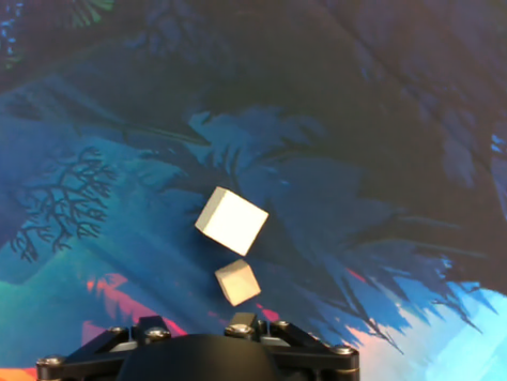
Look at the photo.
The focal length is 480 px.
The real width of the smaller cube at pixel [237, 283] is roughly 2 cm.
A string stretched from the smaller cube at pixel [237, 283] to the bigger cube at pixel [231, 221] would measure 4 cm.
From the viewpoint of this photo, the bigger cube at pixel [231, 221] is 29 cm away.
